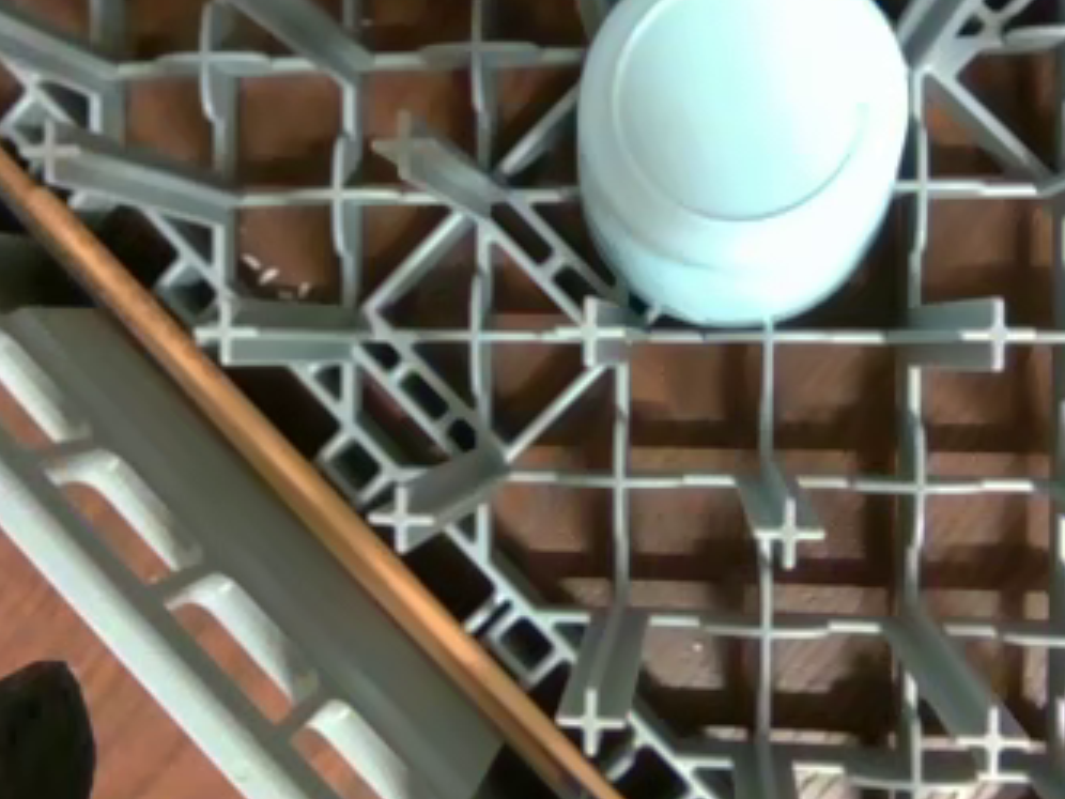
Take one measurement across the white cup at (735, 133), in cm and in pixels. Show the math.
Physical size ≈ 5.6 cm
Endpoints: (579, 133), (903, 133)
Apparent size = 903 - 579 = 324 px
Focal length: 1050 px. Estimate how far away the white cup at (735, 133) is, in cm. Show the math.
Depth = focal length · physical size / apparent size = 1050 · 5.6 / 324 = 18.1 cm
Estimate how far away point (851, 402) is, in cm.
28.3
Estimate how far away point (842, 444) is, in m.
0.28
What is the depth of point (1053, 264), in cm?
26.6
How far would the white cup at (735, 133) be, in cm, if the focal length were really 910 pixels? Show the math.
Depth = focal length · physical size / apparent size = 910 · 5.6 / 324 = 15.7 cm
